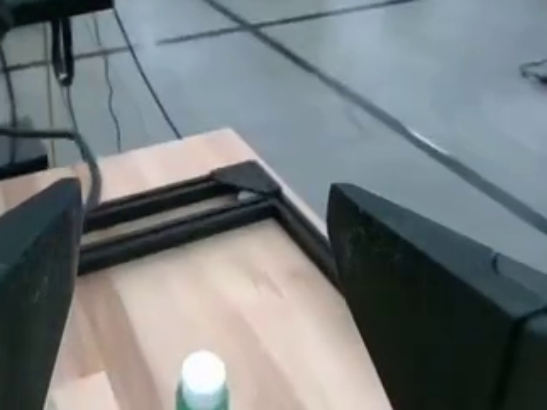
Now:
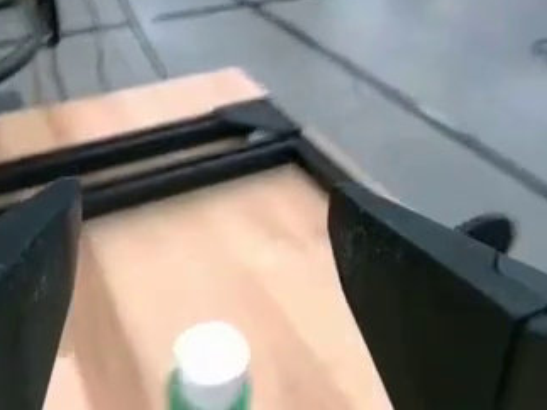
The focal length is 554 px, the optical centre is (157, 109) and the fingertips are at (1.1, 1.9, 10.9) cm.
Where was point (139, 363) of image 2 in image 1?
[156, 383]
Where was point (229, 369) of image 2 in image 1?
[215, 382]
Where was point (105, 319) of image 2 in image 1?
[131, 350]
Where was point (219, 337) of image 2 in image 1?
[205, 359]
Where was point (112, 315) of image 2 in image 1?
[135, 347]
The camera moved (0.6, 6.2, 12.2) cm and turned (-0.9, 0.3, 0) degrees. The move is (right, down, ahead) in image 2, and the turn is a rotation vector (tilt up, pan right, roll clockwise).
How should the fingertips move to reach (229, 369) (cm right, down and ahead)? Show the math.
Match in image 1: (215, 382)
Lens distortion: small
With the camera's turn undone = (215, 382) rotated by (0.9, -0.3, 0) degrees = (212, 371)
Shift in x = 212 - 229 = -17 px
Pixels from centre = 212 - 157 = 55 px
Depth = (focal length * move right - pixels from centre * move ahead) / shift = (554 * 0.6 - 55 * 12.2) / (-17) = (332.4 - 671) / (-17) = -338.6 / (-17) = 19.9 cm
Right of the camera = (x - centre x) * depth / focal length = (229 - 157) * 19.9 / 554 = 2.6 cm
Down from the camera = (y - centre y) * depth / focal length = (369 - 109) * 19.9 / 554 = 9.3 cm
From the fingertips = (right, down, depth) - fingertips = (2.6, 9.3, 19.9) - (1.1, 1.9, 10.9) = (1.5, 7.4, 9.0) cm
Between the fingers? no
